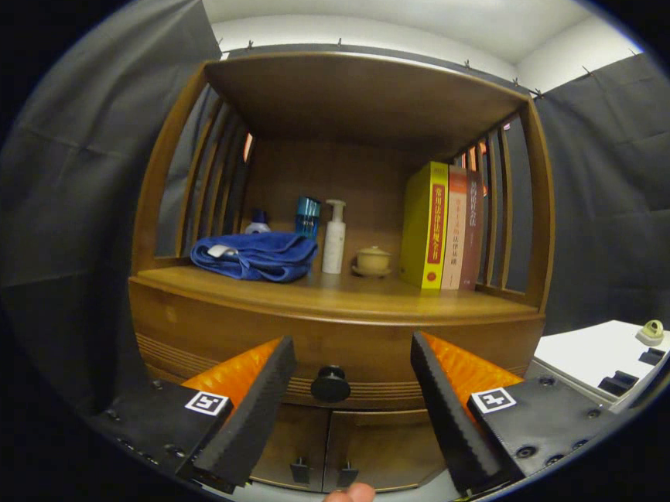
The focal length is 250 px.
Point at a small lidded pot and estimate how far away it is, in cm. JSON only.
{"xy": [374, 261], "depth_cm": 53.8}
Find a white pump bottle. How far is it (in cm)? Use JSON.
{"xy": [333, 238], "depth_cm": 57.4}
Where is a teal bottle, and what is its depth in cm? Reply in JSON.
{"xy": [306, 216], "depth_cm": 55.6}
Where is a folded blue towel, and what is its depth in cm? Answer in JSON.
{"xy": [258, 256], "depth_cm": 35.2}
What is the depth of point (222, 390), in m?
0.08
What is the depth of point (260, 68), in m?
0.31
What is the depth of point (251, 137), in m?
0.58
